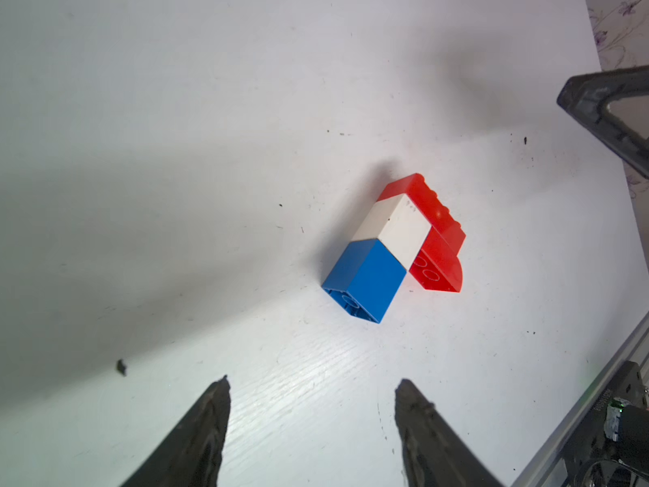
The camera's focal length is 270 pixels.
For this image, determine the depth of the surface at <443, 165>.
The depth is 256 millimeters.
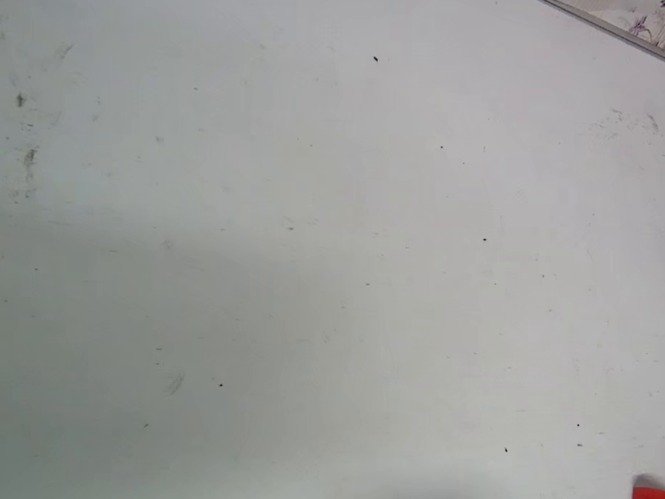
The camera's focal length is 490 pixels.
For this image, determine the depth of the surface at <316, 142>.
The depth is 305 millimeters.
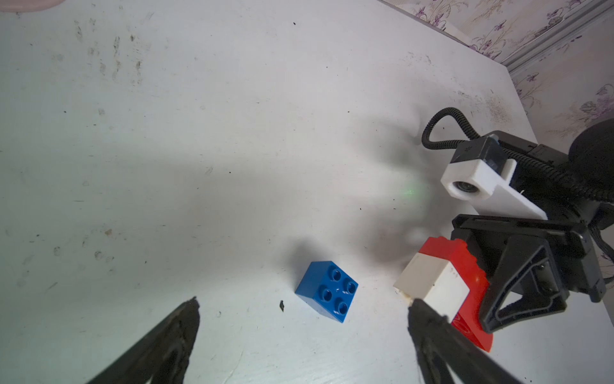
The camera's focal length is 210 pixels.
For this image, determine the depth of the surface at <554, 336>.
The depth is 339 millimeters.
